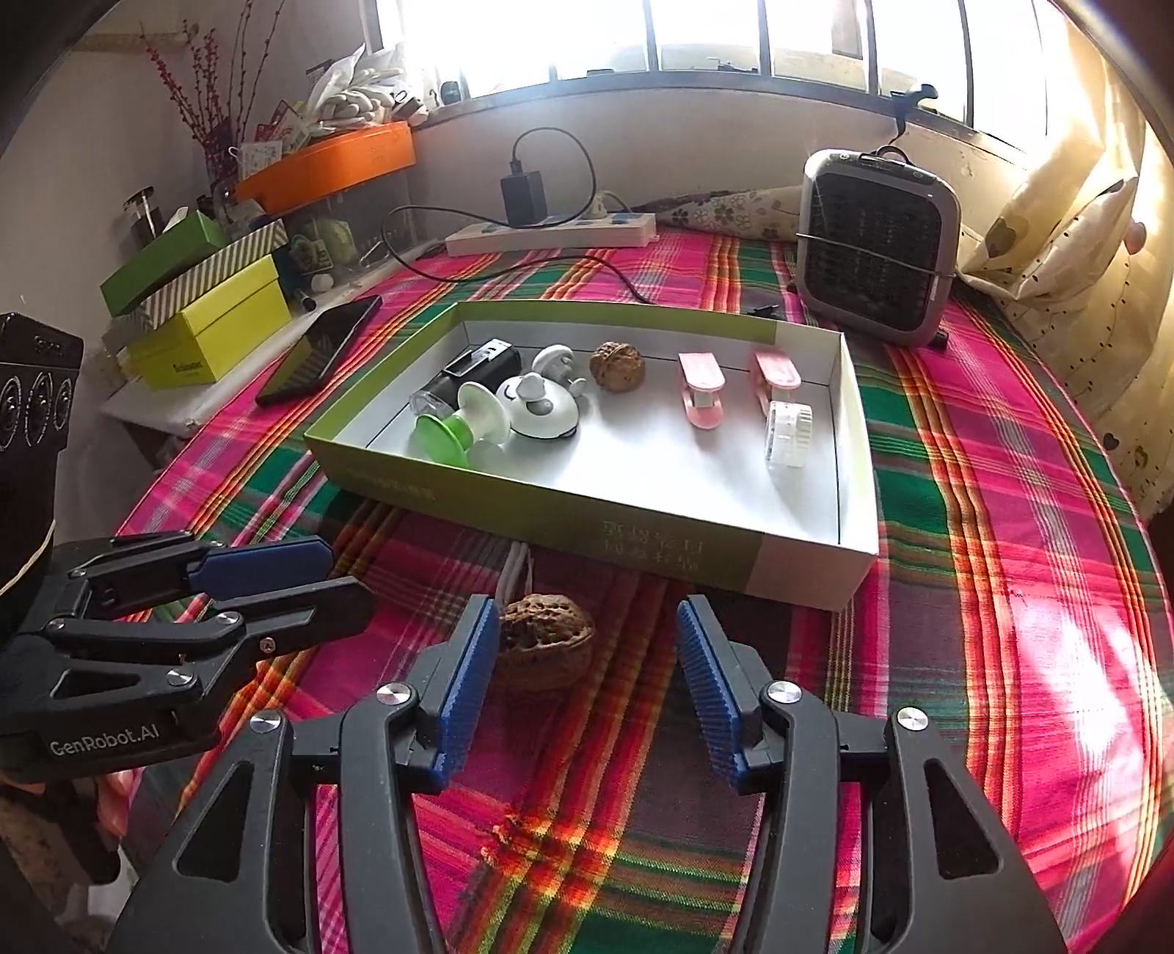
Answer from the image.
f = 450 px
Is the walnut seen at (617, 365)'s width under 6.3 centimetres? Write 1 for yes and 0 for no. 1
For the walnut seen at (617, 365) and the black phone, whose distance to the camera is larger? The black phone
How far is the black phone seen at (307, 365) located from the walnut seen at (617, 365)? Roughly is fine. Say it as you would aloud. Twenty-six centimetres
